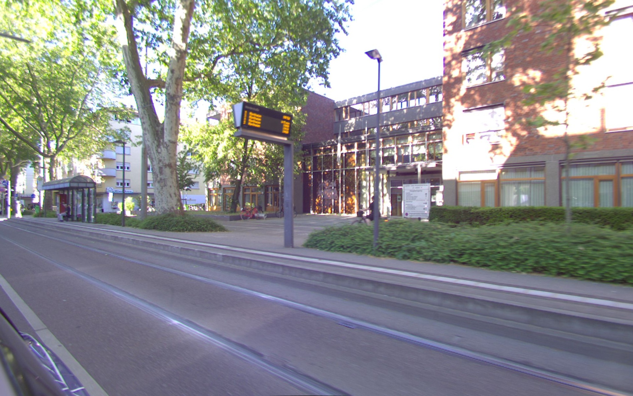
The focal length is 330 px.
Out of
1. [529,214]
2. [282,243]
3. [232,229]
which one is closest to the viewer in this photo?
[282,243]

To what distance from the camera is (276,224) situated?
21895 millimetres

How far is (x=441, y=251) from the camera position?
6.83 meters

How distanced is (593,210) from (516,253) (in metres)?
9.66

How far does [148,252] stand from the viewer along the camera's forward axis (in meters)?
9.67

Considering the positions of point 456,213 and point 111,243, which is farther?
point 456,213

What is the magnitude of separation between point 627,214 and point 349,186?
33.2 m

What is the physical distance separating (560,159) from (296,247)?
520 inches

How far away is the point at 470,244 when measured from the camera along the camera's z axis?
6.56 m

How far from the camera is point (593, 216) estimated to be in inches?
493

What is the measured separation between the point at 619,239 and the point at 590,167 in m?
11.6

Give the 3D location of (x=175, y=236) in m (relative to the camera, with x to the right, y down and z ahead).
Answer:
(-5.11, 1.44, 12.36)

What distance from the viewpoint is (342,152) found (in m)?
32.3

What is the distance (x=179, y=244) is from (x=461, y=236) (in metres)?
7.51

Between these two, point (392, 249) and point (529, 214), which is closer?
point (392, 249)

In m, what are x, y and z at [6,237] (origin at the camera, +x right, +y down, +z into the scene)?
(-14.40, 1.87, 15.49)

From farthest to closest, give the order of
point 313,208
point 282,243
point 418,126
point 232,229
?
point 313,208, point 418,126, point 232,229, point 282,243

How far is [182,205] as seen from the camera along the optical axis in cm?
1593

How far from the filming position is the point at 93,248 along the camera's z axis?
11.5 metres

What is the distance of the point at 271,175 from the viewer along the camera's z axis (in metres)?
29.0

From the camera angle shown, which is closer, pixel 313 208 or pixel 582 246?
pixel 582 246

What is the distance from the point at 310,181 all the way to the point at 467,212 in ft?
73.6

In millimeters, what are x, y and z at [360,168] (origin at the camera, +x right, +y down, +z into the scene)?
(4591, -2576, 30958)
